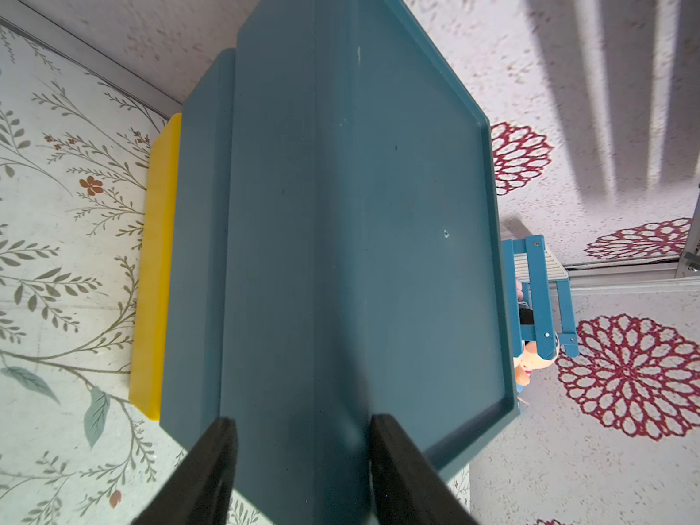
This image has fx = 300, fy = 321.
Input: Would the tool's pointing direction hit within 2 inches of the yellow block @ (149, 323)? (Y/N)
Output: N
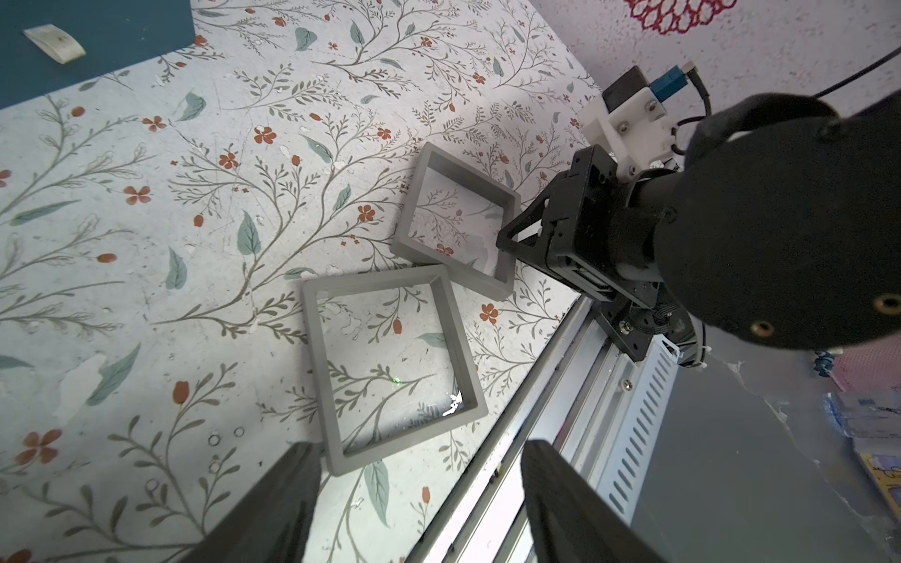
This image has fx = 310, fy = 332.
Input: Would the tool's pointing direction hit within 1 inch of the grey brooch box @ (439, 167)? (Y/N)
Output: N
